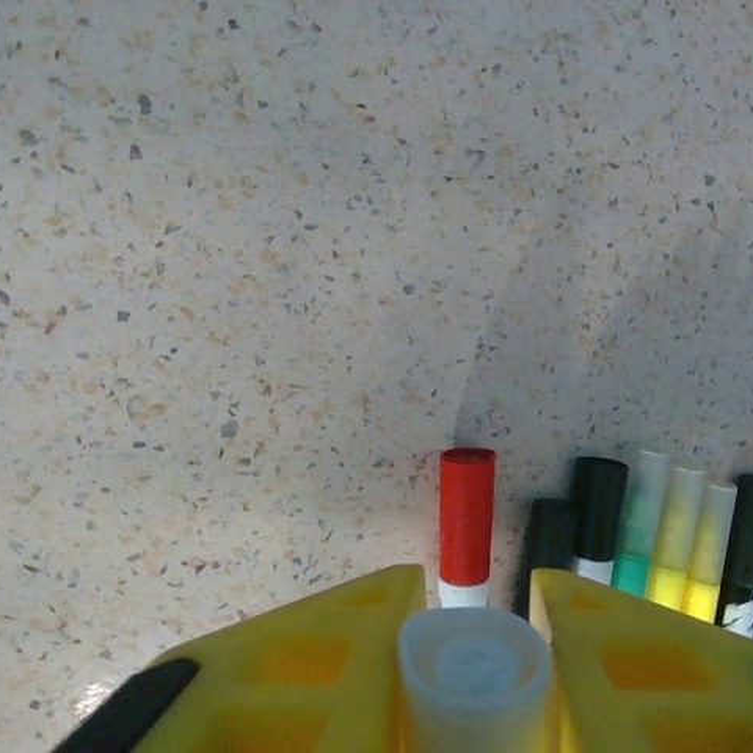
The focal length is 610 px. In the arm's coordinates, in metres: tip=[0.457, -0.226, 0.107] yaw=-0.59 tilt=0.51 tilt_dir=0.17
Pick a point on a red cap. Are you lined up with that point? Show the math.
Red cap: at (466, 515)
Where the gripper would land: (359, 456)
Offset right in the image ≈ 0.028 m
Offset up in the image ≈ -0.017 m
Image right, in the arm's axes = (cos(yaw), sin(yaw)) = (cos(-0.59), sin(-0.59)) = (0.831, -0.556)
Image up, in the arm's axes = (-sin(yaw), cos(yaw)) = (0.556, 0.831)
Move = offset right × image right + offset up × image up = 0.028 × (0.831, -0.556) + (-0.017) × (0.556, 0.831) = (0.014, -0.030) m
Goal = tip + move = (0.457, -0.226) + (0.014, -0.030) = (0.471, -0.256) m
Length of the move = √(0.014² + (-0.030)²) = 0.033 m
Lined up (within 0.02 m)? 0.033 ≥ 0.02, so no
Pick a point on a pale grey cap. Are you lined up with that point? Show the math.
Pale grey cap: at (474, 673)
Where the gripper would land: (359, 456)
Offset right in the image ≈ -0.010 m (measured parallel to the ground, though from here the point appears right of the landing spot)
Offset up in the image ≈ 0.006 m (measured parallel to the ground, though from here the point appears below the landing spot)
Image right, in the arm's axes = (cos(yaw), sin(yaw)) = (cos(-0.59), sin(-0.59)) = (0.831, -0.556)
Image up, in the arm's axes = (-sin(yaw), cos(yaw)) = (0.556, 0.831)
Move = offset right × image right + offset up × image up = -0.010 × (0.831, -0.556) + 0.006 × (0.556, 0.831) = (-0.005, 0.011) m
Goal = tip + move = (0.457, -0.226) + (-0.005, 0.011) = (0.452, -0.215) m
Length of the move = √((-0.005)² + 0.011²) = 0.012 m
Lined up (within 0.02 m)? 0.012 < 0.02, so yes
